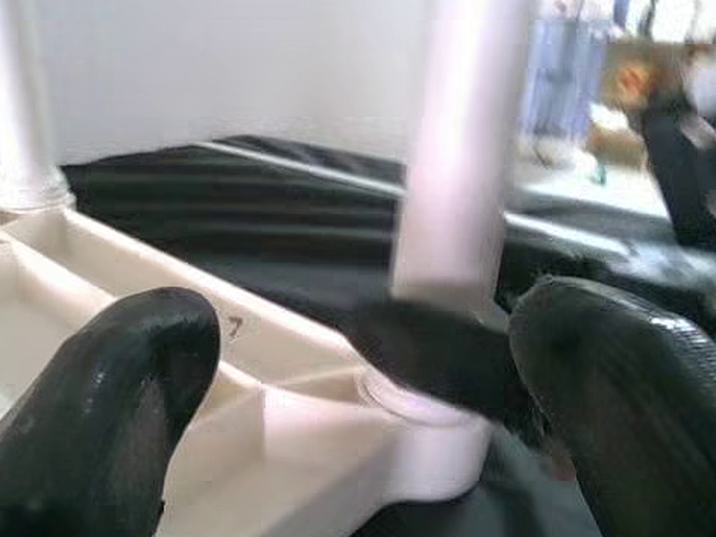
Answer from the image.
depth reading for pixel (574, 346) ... 83 mm.
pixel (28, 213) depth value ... 355 mm.
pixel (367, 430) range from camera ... 225 mm.
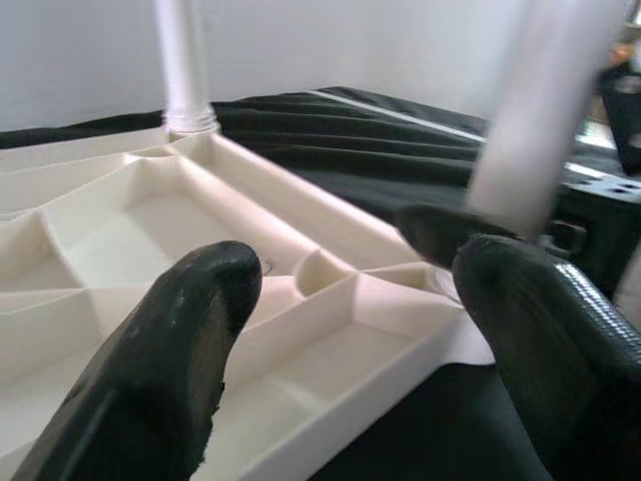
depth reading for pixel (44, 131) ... 488 mm.
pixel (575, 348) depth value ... 62 mm.
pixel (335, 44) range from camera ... 819 mm.
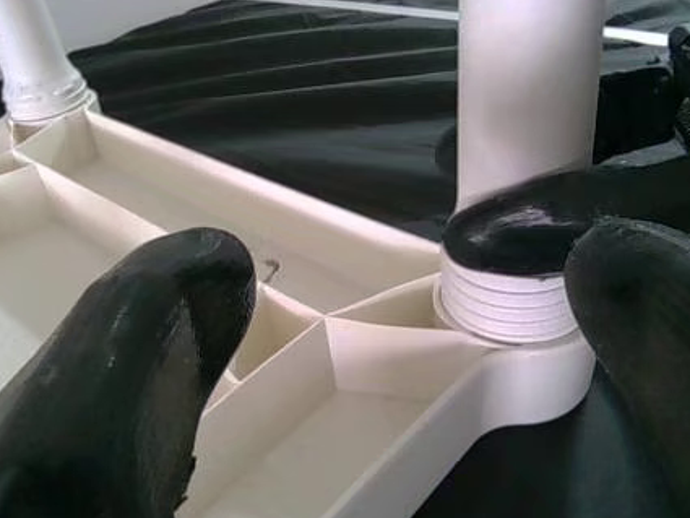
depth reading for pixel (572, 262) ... 102 mm.
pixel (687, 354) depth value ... 71 mm.
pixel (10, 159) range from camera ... 362 mm.
